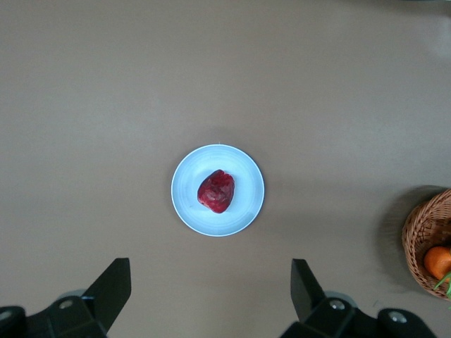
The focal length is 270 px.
**Question:** Grasp planning: width of the blue plate at (212, 158)?
**Answer:** 0.199 meters

**Question:** Compute the depth of the blue plate at (212, 158) in camera coordinates.
**Answer:** 0.596 meters

